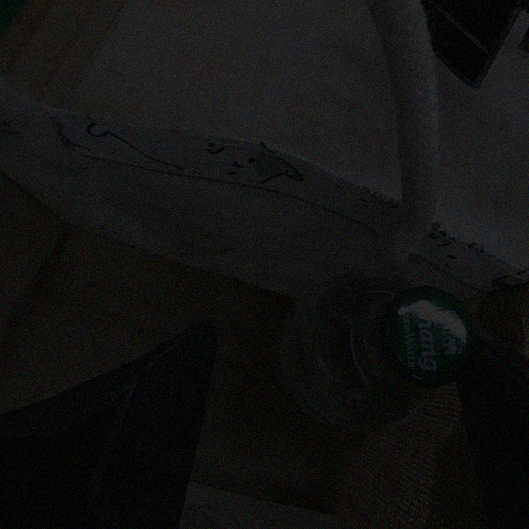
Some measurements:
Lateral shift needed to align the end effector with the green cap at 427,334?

Maybe 2.4 centimetres to the right.

